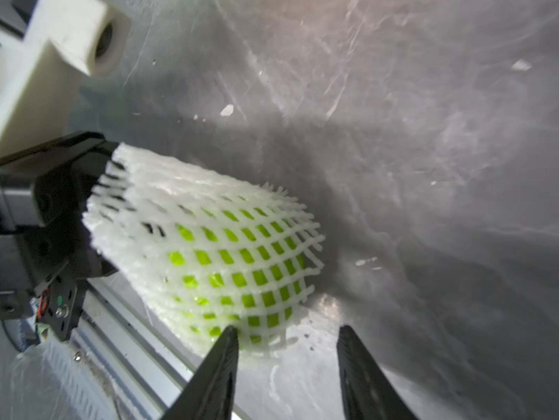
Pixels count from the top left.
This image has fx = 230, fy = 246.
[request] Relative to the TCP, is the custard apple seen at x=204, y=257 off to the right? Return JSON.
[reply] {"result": false}
